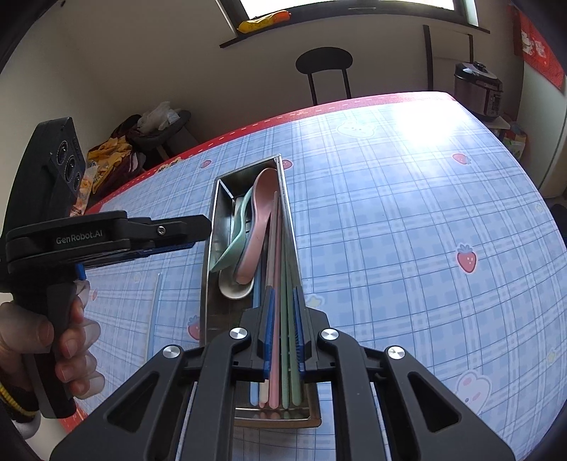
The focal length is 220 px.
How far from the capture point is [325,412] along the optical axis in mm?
136

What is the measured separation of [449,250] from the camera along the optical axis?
0.171m

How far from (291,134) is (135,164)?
787mm

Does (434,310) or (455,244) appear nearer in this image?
(434,310)

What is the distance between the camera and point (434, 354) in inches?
5.11

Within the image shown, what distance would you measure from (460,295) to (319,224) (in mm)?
169

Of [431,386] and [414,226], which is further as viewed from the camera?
[414,226]

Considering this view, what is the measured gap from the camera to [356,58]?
780mm

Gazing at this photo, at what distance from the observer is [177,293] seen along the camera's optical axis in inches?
10.07

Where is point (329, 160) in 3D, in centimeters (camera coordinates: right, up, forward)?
(6.8, 10.7, 29.2)

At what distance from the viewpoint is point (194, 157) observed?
446 millimetres

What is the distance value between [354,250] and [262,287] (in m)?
0.098

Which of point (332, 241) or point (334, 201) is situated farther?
point (334, 201)

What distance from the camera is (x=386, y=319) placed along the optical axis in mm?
164

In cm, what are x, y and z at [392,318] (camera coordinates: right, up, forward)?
(9.6, -7.2, 16.3)

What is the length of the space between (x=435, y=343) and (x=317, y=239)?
0.160 m

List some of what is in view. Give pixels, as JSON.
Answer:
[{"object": "green chopsticks", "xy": [285, 369]}]

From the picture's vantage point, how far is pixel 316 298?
7.77 inches
